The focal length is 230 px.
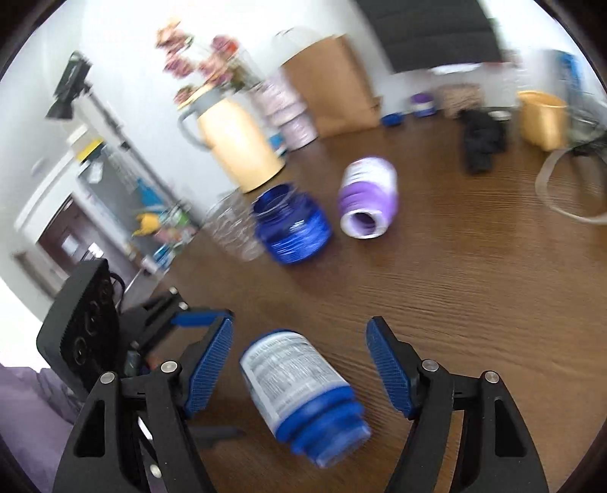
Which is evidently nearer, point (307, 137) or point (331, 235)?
point (331, 235)

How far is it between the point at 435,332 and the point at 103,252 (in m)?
4.120

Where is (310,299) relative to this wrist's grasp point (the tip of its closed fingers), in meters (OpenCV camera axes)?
(0.009, 0.008, 0.116)

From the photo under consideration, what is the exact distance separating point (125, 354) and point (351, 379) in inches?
7.41

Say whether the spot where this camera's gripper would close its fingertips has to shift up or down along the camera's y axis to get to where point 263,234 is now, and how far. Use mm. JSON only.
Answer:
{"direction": "up", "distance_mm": 64}

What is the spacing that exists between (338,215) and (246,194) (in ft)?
1.154

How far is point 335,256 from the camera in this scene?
270 millimetres

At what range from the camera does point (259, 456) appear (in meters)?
0.148

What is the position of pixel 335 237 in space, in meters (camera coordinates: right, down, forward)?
(0.044, -0.026, 0.292)

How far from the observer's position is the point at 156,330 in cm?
16.6

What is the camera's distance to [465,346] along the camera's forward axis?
0.133m

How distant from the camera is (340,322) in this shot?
0.209 meters

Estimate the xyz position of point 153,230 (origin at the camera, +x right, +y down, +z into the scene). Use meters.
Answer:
(-1.512, -0.283, 2.064)

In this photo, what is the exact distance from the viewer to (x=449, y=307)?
6.30 inches

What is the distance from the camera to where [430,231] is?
0.219 m

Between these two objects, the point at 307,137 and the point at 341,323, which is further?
the point at 307,137

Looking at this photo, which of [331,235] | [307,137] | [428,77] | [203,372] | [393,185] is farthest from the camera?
[307,137]

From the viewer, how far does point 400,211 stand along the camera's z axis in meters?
0.262

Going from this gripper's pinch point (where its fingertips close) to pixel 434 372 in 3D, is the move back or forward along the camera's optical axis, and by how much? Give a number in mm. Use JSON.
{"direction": "back", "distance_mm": 63}

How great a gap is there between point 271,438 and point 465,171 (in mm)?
379

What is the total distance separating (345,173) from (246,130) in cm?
28.0

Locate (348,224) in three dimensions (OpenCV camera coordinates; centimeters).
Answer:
(5.0, -3.5, 23.9)

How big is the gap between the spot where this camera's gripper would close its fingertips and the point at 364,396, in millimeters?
87

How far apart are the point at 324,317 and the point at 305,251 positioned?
0.081 m

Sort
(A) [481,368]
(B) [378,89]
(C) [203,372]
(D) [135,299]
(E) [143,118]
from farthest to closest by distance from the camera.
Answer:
(D) [135,299], (E) [143,118], (B) [378,89], (A) [481,368], (C) [203,372]

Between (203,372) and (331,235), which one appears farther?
(331,235)

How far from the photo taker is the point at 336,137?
56.2cm
